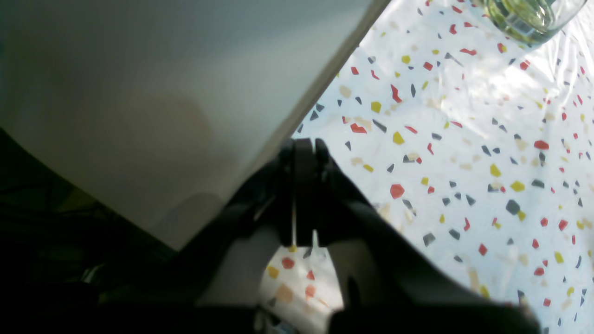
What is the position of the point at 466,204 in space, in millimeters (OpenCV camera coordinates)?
(150, 32, 227)

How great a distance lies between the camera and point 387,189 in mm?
221

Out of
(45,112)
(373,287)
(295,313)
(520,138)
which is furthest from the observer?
(520,138)

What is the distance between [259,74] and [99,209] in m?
0.169

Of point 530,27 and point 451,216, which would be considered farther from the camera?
point 530,27

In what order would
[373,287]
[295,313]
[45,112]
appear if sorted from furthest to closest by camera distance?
[45,112] → [295,313] → [373,287]

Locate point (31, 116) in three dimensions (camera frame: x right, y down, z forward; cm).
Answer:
(-21.1, -4.1, 19.3)

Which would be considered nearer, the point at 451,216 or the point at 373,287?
the point at 373,287

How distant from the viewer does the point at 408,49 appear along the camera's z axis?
0.881 ft

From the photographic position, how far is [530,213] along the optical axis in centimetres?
23.3

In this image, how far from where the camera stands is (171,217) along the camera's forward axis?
0.619ft

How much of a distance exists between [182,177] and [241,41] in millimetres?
142

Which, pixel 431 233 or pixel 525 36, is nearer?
pixel 431 233

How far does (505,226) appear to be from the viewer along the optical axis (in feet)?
0.740

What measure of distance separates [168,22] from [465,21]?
1.067 ft

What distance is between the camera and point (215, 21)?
0.245 metres

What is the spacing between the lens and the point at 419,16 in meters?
0.281

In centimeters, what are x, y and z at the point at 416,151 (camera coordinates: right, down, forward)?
(10.8, -1.7, 23.6)

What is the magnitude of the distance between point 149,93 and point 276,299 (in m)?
0.195

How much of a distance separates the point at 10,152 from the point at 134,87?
0.330 feet

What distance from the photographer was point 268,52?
244mm

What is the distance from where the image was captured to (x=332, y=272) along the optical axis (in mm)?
194

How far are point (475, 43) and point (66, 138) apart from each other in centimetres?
41.0
